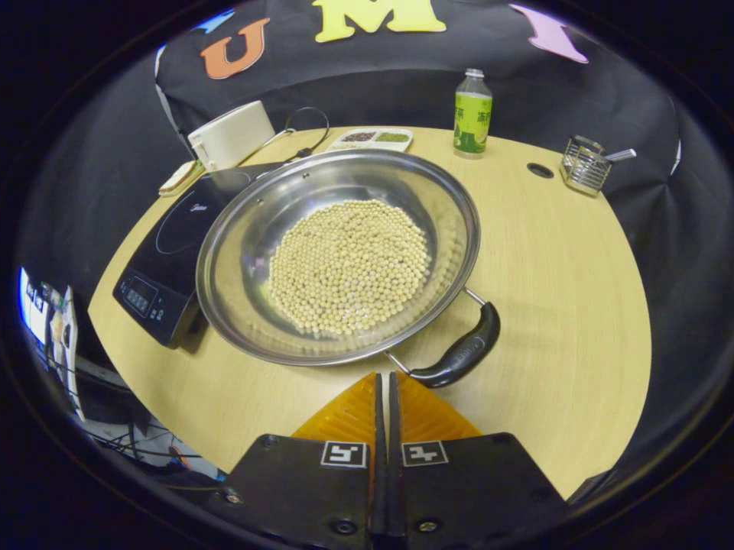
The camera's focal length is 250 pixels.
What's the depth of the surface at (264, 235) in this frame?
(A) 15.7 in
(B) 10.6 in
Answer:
B
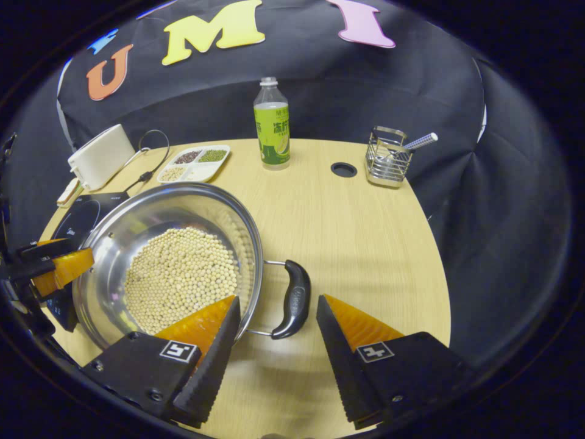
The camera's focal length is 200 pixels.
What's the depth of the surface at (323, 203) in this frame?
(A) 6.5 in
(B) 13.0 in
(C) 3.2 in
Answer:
B
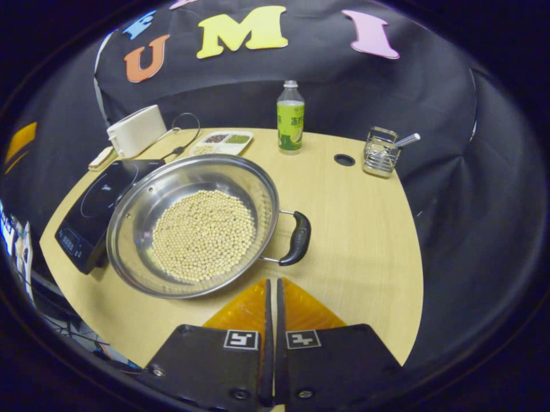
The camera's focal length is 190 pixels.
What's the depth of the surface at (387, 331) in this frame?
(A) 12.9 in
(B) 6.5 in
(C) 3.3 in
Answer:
B
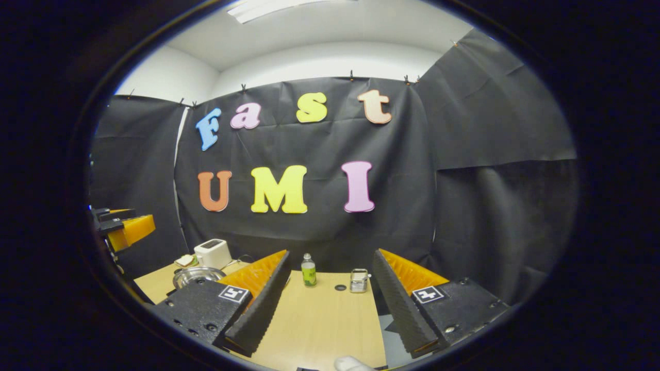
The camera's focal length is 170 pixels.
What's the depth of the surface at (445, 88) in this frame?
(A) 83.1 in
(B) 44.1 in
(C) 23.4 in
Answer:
C
